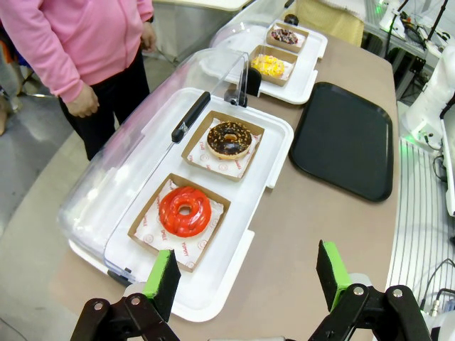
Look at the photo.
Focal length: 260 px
With pixel columns counted from the left edge, is the centre column minus the white tray @ (296, 91)'s column positive or negative?

Negative

If only the left half of the picture were kept, would the part of the white tray @ (296, 91) be cropped out?

Yes

